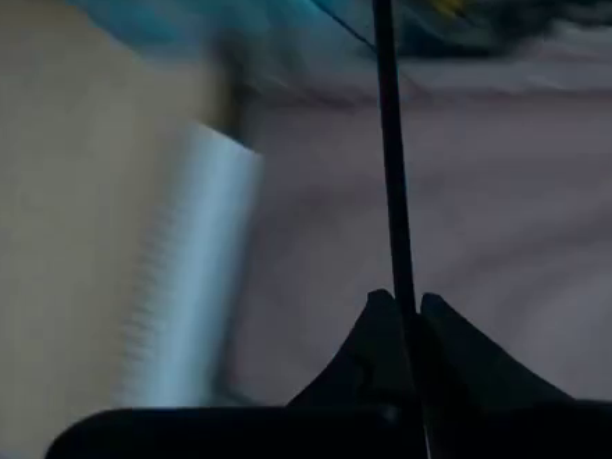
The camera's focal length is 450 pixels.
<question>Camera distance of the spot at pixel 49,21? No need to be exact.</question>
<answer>Approximately 0.35 m</answer>
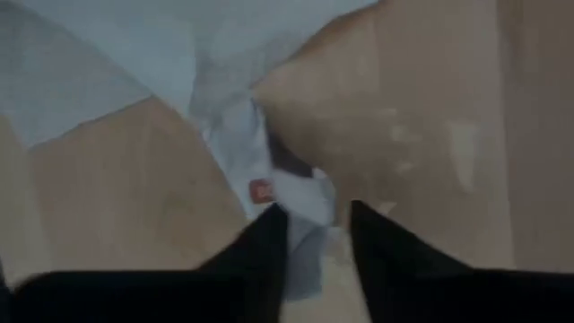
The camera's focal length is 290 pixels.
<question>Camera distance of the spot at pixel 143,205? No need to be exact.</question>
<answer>Approximately 0.14 m</answer>
